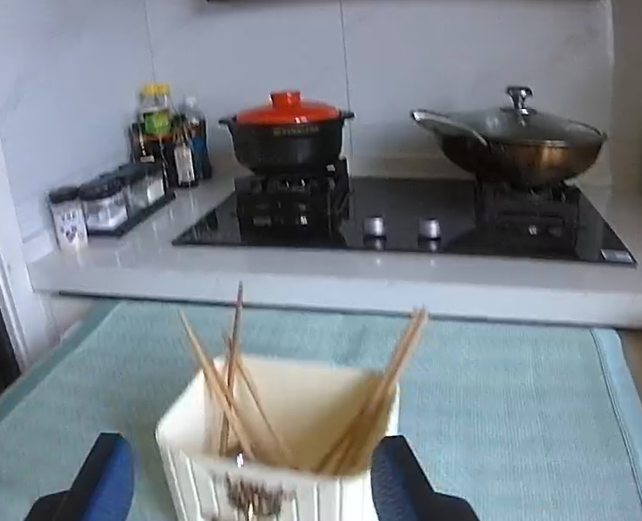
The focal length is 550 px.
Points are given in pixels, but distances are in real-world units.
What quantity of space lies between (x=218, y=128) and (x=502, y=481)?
3.574 feet

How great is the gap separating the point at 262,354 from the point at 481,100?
818mm

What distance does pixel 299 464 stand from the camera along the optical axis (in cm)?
45.2

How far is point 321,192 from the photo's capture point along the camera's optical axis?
1.005m

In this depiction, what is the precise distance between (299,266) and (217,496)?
472mm

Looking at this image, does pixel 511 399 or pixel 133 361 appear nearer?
pixel 511 399

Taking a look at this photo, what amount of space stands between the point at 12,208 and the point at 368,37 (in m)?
0.835

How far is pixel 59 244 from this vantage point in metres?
0.926

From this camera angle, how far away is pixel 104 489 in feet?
0.304

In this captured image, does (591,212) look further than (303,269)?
Yes

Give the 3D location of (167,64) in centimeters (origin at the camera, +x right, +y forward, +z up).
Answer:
(-37.2, 128.4, 49.8)

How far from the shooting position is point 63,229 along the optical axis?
2.956 ft

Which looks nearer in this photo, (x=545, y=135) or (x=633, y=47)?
(x=545, y=135)

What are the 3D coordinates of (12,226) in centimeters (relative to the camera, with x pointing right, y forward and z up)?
(-52.3, 83.2, 6.5)

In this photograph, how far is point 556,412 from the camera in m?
0.559

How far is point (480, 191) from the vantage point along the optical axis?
37.82 inches

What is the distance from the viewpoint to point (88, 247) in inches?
36.95
